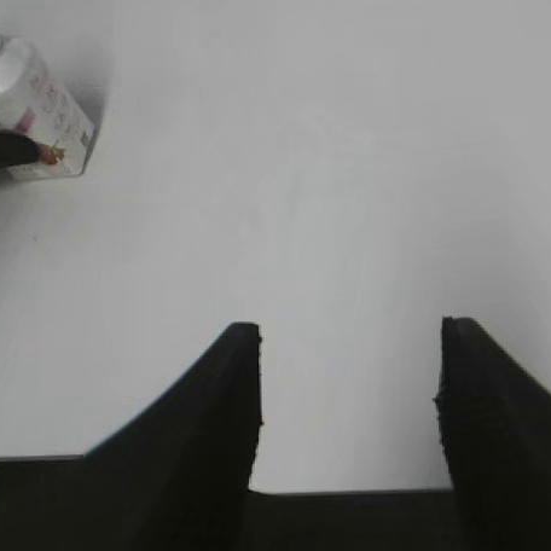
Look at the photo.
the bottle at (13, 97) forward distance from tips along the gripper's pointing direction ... 30.7 centimetres
